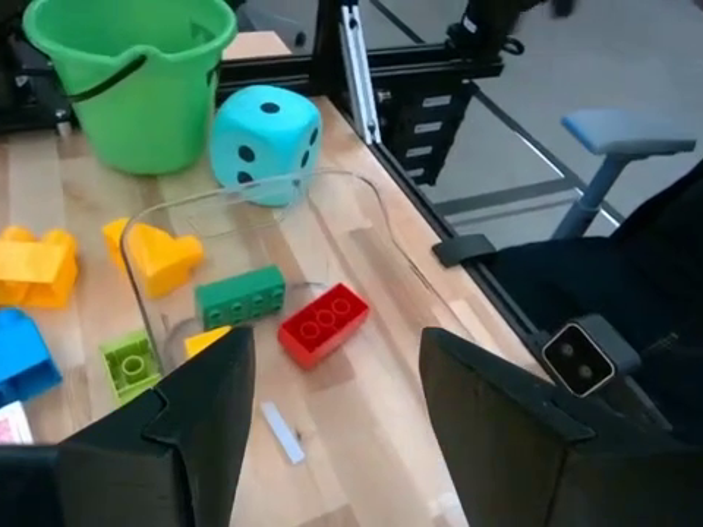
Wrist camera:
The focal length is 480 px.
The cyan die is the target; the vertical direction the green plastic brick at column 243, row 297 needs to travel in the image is up.
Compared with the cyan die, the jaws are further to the right in the image.
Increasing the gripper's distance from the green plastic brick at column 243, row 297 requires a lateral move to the right.
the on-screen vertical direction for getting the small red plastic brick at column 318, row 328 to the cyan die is up
